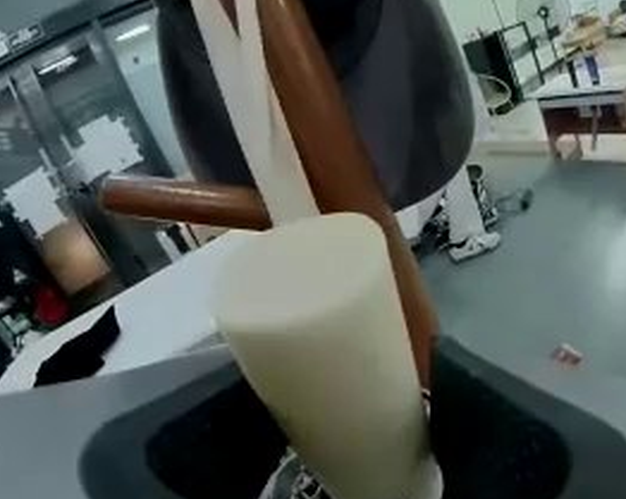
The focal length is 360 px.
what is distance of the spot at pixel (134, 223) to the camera roughly 347.5 centimeters
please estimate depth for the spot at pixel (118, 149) roughly 322.9 centimeters
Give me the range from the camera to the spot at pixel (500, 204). roughly 192.9 centimeters
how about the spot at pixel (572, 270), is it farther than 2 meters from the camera no
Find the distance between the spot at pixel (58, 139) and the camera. roughly 301.8 centimeters
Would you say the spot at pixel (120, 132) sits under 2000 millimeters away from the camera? no
